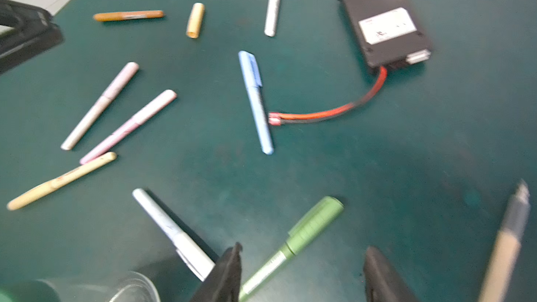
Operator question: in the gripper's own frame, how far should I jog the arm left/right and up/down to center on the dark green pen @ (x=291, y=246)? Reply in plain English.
To line the gripper up with the dark green pen @ (x=291, y=246) in its own frame, it should move 0.7 cm left and 10.4 cm down.
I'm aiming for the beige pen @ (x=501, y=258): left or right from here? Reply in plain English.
With respect to the fingers, the beige pen @ (x=501, y=258) is located on the right.
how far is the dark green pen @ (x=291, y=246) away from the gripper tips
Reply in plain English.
The gap from the gripper tips to the dark green pen @ (x=291, y=246) is around 13.4 cm.
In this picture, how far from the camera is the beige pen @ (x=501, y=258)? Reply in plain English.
The distance from the camera to the beige pen @ (x=501, y=258) is 18.6 cm.
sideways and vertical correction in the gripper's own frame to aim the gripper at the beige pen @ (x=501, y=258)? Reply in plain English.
In the gripper frame, pointing the fingers straight at the beige pen @ (x=501, y=258) calls for a shift of 15.1 cm right and 8.4 cm down.
